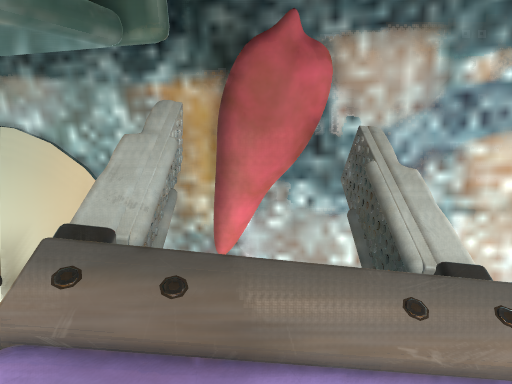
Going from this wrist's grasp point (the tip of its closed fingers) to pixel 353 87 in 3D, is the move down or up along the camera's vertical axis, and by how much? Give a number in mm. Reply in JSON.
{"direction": "up", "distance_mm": 35}

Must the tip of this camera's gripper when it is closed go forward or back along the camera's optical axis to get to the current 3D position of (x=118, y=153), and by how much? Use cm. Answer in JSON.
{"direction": "back", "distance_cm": 4.6}

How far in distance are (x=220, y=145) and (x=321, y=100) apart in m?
0.051

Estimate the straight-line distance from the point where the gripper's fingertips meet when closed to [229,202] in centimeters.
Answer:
3.8

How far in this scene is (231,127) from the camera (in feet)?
0.535

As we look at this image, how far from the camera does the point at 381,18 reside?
17.9 centimetres

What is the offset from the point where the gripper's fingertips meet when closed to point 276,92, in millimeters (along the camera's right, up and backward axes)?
(4, 22, -3)

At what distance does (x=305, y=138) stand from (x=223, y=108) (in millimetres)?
40

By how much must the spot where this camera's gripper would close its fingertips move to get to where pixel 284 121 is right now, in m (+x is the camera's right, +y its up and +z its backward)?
(0.008, 0.010, -0.004)

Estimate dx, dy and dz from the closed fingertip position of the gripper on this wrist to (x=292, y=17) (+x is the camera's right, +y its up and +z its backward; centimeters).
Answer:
(1.1, 5.6, -0.5)

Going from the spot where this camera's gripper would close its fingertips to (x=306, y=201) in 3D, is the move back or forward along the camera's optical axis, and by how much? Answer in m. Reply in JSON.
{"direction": "forward", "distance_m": 0.058}

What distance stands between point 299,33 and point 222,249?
0.365ft

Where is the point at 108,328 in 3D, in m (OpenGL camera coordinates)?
(-0.022, -0.021, -0.054)

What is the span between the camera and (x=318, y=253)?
0.217 metres

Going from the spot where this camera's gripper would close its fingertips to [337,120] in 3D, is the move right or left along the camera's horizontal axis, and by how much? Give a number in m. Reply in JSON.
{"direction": "right", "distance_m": 0.040}

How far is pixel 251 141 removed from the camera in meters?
0.161

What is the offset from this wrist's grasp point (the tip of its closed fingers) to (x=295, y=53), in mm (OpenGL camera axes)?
(12, 39, -3)

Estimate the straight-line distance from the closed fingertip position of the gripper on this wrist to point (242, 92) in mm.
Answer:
26

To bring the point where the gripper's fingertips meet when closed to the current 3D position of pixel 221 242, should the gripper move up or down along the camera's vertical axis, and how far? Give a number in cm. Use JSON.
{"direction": "down", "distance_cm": 4.7}

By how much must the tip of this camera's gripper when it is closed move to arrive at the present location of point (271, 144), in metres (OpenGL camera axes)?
(0.002, 0.001, -0.008)
